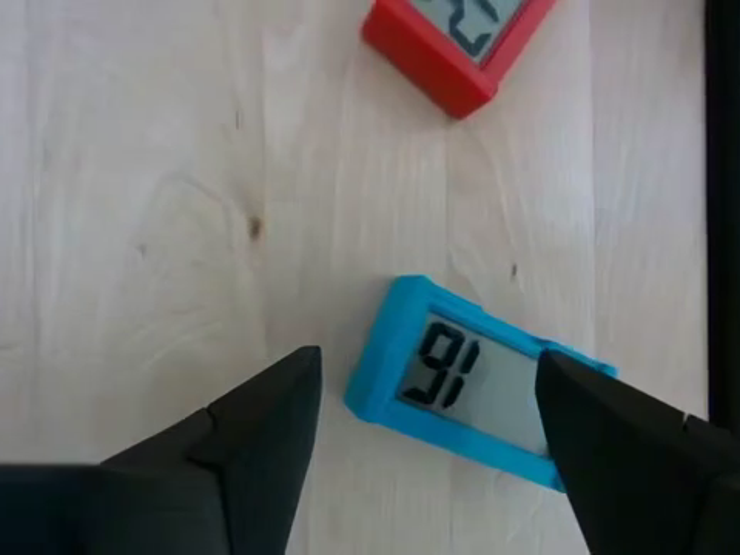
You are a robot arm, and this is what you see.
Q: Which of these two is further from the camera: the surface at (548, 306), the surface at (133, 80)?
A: the surface at (548, 306)
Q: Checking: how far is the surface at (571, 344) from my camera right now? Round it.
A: 15 centimeters
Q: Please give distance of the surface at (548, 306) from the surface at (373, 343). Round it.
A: 6 centimeters
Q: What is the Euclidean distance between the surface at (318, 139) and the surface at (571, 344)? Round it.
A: 9 centimeters
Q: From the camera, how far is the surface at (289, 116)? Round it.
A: 12 centimeters
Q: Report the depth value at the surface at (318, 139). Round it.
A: 12 centimeters
